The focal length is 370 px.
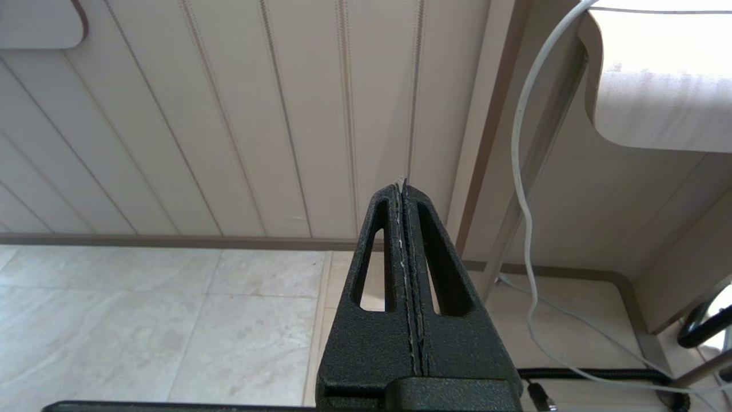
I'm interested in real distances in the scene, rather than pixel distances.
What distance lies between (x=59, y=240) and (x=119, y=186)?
1.125 feet

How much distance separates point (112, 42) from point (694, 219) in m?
1.133

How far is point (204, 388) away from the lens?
773mm

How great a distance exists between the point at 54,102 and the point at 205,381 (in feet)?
2.070

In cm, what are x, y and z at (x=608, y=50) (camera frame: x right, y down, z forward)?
(16.0, -10.8, 24.4)

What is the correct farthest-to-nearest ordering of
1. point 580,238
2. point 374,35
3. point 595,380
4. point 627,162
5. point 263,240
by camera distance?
point 263,240 > point 580,238 > point 595,380 > point 627,162 > point 374,35

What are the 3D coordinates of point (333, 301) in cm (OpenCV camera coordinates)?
(-8.7, 22.3, 93.3)

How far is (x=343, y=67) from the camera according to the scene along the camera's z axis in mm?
643

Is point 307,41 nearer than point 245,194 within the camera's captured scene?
Yes

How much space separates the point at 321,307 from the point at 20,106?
0.739m

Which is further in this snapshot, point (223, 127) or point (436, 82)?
point (223, 127)

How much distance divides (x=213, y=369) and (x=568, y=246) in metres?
0.859

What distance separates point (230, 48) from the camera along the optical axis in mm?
623

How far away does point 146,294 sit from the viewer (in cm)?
92.1

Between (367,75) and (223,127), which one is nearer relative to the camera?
(367,75)

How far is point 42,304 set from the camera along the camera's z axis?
92.3cm

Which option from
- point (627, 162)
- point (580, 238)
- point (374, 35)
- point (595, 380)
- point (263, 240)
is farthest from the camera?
point (263, 240)

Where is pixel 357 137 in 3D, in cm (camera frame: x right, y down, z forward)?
(-2.0, -15.3, 75.1)

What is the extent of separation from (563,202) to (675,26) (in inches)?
22.83

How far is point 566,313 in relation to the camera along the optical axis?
876 mm

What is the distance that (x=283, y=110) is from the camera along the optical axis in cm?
71.1

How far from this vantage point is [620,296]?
2.939 ft

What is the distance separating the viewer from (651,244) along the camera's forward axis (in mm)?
828
